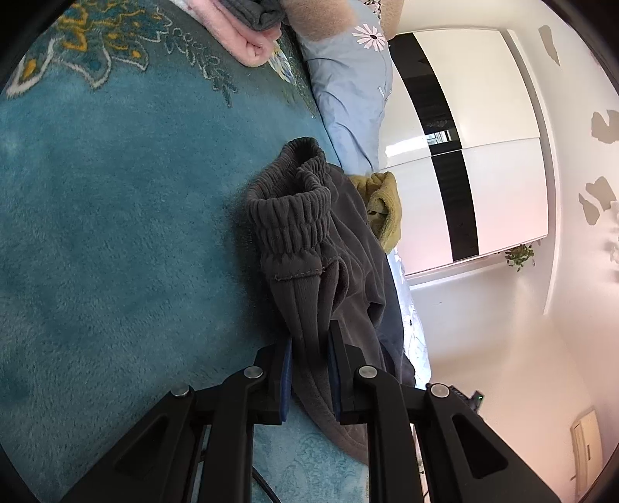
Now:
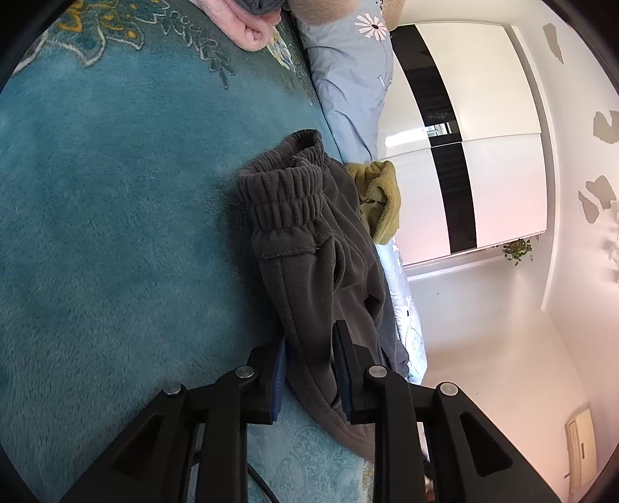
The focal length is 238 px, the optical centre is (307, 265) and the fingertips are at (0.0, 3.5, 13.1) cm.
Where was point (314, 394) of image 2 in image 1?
[318, 405]
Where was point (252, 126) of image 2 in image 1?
[256, 144]
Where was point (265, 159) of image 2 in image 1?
[267, 177]
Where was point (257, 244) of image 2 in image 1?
[269, 266]
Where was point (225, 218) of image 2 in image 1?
[232, 237]
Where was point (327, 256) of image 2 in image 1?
[331, 279]
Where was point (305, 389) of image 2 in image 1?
[310, 399]
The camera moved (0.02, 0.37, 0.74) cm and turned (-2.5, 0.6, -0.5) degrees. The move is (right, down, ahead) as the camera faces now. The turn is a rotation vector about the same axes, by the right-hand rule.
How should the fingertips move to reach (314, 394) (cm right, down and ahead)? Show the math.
Match in image 1: (318, 405)
Lens distortion: too large to triangulate
Depth ≈ 13.9 cm
Right of the camera ≈ 0.4 cm
Down from the camera ≈ 8.4 cm
From the fingertips = (right, down, depth) - fingertips = (0.4, 8.4, 13.9) - (0.0, 3.5, 13.1) = (0.4, 4.9, 0.8) cm
Between the fingers? no
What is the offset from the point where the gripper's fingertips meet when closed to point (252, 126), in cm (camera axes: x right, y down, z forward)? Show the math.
Match in image 1: (256, 144)
Lens distortion: too large to triangulate
Depth ≈ 17.8 cm
Right of the camera ≈ -4.8 cm
Down from the camera ≈ -12.1 cm
From the fingertips = (right, down, depth) - fingertips = (-4.8, -12.1, 17.8) - (0.0, 3.5, 13.1) = (-4.8, -15.6, 4.7) cm
Between the fingers? no
